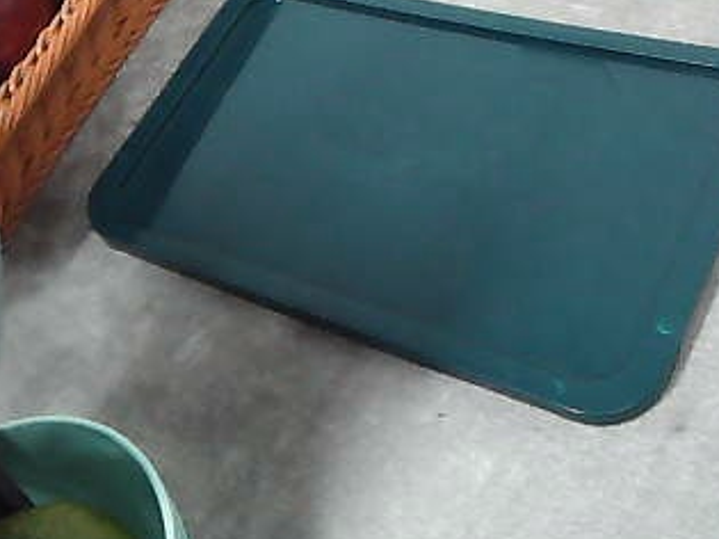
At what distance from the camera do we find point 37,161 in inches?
18.46

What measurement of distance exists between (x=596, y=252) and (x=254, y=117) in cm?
17.3

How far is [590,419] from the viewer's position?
344 millimetres

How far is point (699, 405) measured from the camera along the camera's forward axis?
34.0cm

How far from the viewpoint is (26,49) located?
0.48m

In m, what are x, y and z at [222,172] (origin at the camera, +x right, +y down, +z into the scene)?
(-0.060, -0.043, 0.452)

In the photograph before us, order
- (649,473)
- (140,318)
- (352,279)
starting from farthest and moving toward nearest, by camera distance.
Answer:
(140,318) → (352,279) → (649,473)

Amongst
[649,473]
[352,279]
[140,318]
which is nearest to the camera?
[649,473]

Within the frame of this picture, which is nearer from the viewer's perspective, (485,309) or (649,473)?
(649,473)

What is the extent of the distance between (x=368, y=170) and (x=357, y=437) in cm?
11.7

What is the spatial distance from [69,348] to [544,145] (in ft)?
0.70

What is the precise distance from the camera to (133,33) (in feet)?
1.67

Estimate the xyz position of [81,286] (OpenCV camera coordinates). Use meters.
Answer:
(-0.121, 0.007, 0.447)

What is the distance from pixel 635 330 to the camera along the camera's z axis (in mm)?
355

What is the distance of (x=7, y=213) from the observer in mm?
462

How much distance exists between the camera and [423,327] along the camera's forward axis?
0.38 metres

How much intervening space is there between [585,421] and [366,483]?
0.08 meters

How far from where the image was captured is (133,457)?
321 millimetres

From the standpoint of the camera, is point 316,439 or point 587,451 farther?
point 316,439

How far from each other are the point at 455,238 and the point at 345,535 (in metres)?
0.12

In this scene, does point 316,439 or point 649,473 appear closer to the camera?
point 649,473

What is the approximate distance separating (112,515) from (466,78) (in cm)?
22.8

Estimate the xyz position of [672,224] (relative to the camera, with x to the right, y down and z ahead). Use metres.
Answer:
(0.113, -0.016, 0.371)
